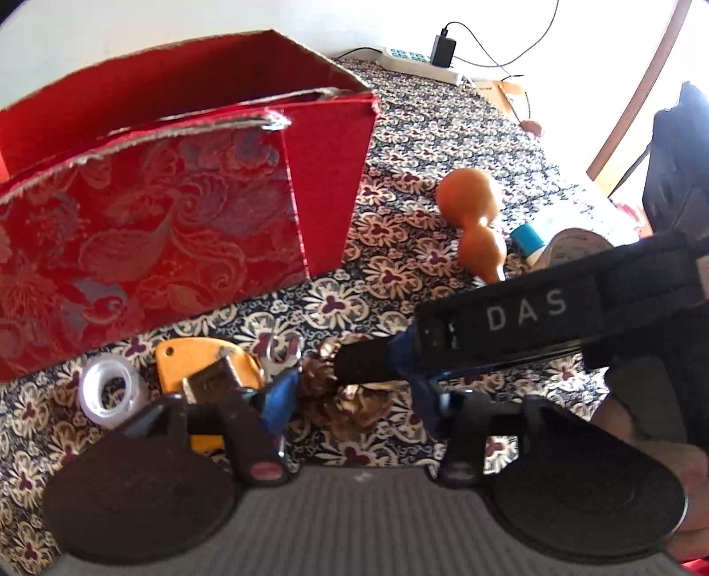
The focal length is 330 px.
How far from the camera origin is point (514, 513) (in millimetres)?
45

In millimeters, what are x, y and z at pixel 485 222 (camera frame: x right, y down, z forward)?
(99, -58, 253)

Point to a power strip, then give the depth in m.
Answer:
(421, 67), 0.530 m

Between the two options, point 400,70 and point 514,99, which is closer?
point 400,70

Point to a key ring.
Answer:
(279, 348)

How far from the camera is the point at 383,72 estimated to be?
0.53 m

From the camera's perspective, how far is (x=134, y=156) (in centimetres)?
9.0

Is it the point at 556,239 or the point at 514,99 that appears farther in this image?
the point at 514,99

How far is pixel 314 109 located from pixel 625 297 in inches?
4.85

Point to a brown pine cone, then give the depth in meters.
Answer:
[350,399], 0.143 meters

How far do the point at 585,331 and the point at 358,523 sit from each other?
6.0cm

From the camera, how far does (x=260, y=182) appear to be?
135 mm

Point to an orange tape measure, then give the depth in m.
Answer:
(198, 365), 0.153 m

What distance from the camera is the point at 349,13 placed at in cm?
47.5

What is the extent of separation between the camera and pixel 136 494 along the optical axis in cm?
4.0

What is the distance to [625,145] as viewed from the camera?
1.04 m

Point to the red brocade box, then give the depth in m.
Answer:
(146, 239), 0.122 m

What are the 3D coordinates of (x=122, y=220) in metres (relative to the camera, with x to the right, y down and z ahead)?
(-0.101, -0.030, 0.107)

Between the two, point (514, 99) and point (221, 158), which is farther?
point (514, 99)

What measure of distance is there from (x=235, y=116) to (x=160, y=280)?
0.09m

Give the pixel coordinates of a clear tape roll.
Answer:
[111,392]

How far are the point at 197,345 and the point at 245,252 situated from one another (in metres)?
0.06

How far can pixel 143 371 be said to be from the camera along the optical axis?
0.521 feet
